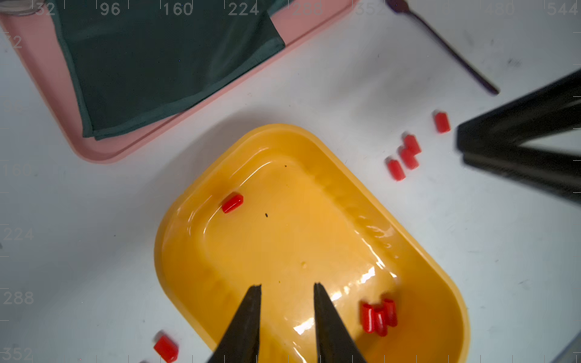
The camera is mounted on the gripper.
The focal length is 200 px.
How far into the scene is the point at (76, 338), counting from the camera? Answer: The depth is 0.197m.
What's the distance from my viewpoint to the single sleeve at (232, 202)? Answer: Roughly 0.213m.
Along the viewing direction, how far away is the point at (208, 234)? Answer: The depth is 0.214m.
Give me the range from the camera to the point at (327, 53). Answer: About 0.253m.
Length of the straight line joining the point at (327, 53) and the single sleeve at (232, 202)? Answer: About 0.204m.
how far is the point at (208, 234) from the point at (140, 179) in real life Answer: Close to 0.092m.
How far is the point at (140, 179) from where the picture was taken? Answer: About 0.218m from the camera.
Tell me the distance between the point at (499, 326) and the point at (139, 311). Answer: It comes to 0.390m.
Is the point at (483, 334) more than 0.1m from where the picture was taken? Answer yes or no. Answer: Yes
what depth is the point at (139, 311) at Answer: 0.204m or so.
